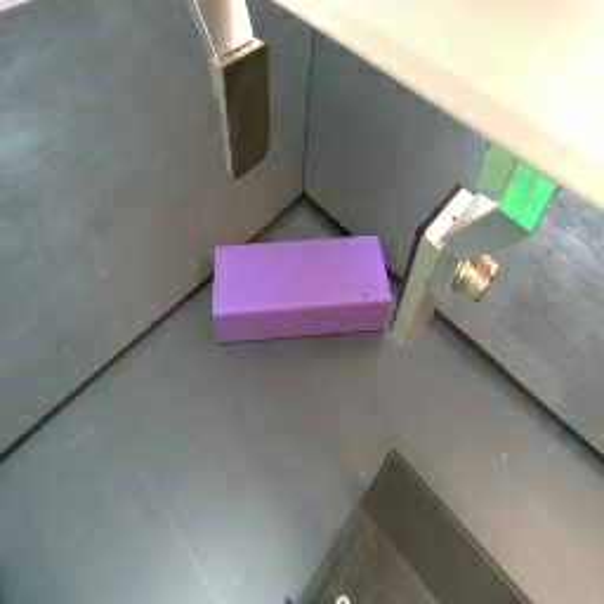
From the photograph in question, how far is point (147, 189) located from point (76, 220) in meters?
0.060

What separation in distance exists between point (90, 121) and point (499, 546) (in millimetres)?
394

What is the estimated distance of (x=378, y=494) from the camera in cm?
25.4

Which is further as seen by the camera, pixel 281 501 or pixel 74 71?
pixel 74 71

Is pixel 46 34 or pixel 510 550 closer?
pixel 510 550

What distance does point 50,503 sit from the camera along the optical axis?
268 millimetres

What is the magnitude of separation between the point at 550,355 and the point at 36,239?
1.344 feet

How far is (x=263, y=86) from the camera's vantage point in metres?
0.162

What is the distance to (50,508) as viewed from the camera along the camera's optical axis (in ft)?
0.876

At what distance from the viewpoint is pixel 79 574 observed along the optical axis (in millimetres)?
248

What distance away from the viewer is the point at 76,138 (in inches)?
11.62

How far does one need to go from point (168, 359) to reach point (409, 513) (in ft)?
0.702

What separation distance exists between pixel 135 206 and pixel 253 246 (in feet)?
0.345

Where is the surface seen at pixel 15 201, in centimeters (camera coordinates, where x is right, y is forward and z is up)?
(-21.1, 27.6, 5.8)

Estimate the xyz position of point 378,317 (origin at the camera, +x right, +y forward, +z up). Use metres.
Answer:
(0.072, 0.320, -0.008)

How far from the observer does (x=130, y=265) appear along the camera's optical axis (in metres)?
0.320

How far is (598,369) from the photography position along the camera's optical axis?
27.6 centimetres

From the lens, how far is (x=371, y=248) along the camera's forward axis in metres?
0.334

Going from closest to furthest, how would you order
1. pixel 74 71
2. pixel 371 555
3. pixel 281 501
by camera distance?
1. pixel 371 555
2. pixel 281 501
3. pixel 74 71

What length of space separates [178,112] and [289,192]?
0.412 feet

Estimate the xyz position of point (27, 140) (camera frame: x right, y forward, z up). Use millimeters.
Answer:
(-204, 279, 94)

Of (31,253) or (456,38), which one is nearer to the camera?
(456,38)

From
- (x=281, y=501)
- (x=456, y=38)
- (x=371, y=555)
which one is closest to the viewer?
(x=456, y=38)
